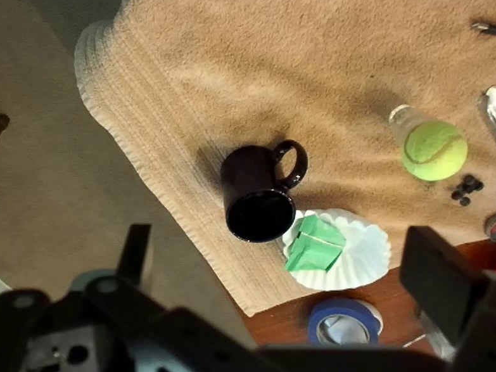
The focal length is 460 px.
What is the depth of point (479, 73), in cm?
53.6
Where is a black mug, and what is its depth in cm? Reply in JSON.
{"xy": [258, 205], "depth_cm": 58.1}
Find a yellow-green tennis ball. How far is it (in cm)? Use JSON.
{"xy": [436, 149], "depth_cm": 47.9}
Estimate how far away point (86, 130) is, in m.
1.498
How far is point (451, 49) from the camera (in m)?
0.518
